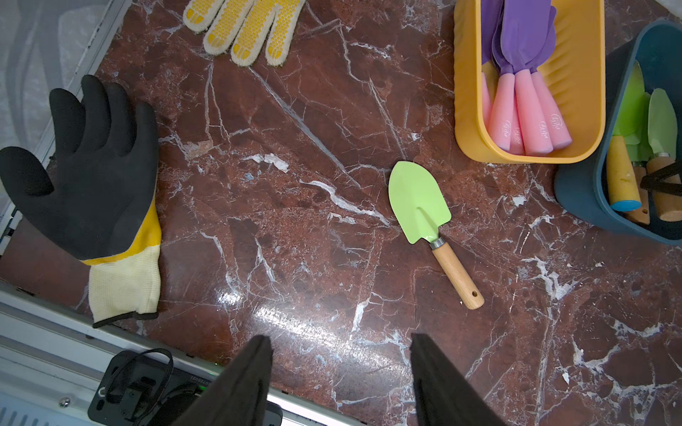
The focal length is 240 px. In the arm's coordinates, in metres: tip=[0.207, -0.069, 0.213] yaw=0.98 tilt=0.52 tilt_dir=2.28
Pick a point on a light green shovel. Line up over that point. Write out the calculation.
Light green shovel: pixel (415, 196)
Going straight down, the gripper lands at: (315, 260)
Gap right in the picture ~ 0.131 m
Gap up in the picture ~ 0.077 m
Picture right, in the arm's axes = (cos(yaw), sin(yaw)) = (cos(0.98), sin(0.98)) = (0.557, 0.830)
Picture up, in the arm's axes = (-sin(yaw), cos(yaw)) = (-0.830, 0.557)
Move = gap right * picture right + gap up * picture up = 0.131 * (0.557, 0.830) + 0.077 * (-0.830, 0.557) = (0.009, 0.152) m
New position = tip + move = (0.207, -0.069) + (0.009, 0.152) = (0.216, 0.083) m
Length of the move = sqrt(0.009**2 + 0.152**2) = 0.152 m
Lined up before moving (within 0.02 m)? 0.152 >= 0.02, so no
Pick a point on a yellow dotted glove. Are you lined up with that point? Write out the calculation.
Yellow dotted glove: pixel (256, 14)
Going straight down, the gripper lands at: (315, 260)
Gap right in the picture ~ -0.071 m
Gap up in the picture ~ 0.281 m
Picture right, in the arm's axes = (cos(yaw), sin(yaw)) = (cos(0.98), sin(0.98)) = (0.557, 0.830)
Picture up, in the arm's axes = (-sin(yaw), cos(yaw)) = (-0.830, 0.557)
Move = gap right * picture right + gap up * picture up = -0.071 * (0.557, 0.830) + 0.281 * (-0.830, 0.557) = (-0.273, 0.098) m
New position = tip + move = (0.207, -0.069) + (-0.273, 0.098) = (-0.066, 0.029) m
Length of the move = sqrt((-0.273)**2 + 0.098**2) = 0.290 m
Lined up (within 0.02 m)? 0.290 >= 0.02, so no
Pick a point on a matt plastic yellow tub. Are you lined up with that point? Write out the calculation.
Matt plastic yellow tub: pixel (572, 71)
Going straight down, the gripper lands at: (315, 260)
Gap right in the picture ~ 0.331 m
Gap up in the picture ~ 0.228 m
Picture right, in the arm's axes = (cos(yaw), sin(yaw)) = (cos(0.98), sin(0.98)) = (0.557, 0.830)
Picture up, in the arm's axes = (-sin(yaw), cos(yaw)) = (-0.830, 0.557)
Move = gap right * picture right + gap up * picture up = 0.331 * (0.557, 0.830) + 0.228 * (-0.830, 0.557) = (-0.005, 0.402) m
New position = tip + move = (0.207, -0.069) + (-0.005, 0.402) = (0.202, 0.333) m
Length of the move = sqrt((-0.005)**2 + 0.402**2) = 0.402 m
Lined up (within 0.02 m)? 0.402 >= 0.02, so no
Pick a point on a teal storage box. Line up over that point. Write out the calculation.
Teal storage box: pixel (581, 190)
Going straight down, the gripper lands at: (315, 260)
Gap right in the picture ~ 0.330 m
Gap up in the picture ~ 0.082 m
Picture right, in the arm's axes = (cos(yaw), sin(yaw)) = (cos(0.98), sin(0.98)) = (0.557, 0.830)
Picture up, in the arm's axes = (-sin(yaw), cos(yaw)) = (-0.830, 0.557)
Move = gap right * picture right + gap up * picture up = 0.330 * (0.557, 0.830) + 0.082 * (-0.830, 0.557) = (0.116, 0.320) m
New position = tip + move = (0.207, -0.069) + (0.116, 0.320) = (0.323, 0.251) m
Length of the move = sqrt(0.116**2 + 0.320**2) = 0.340 m
Lined up before moving (within 0.02 m)? 0.340 >= 0.02, so no
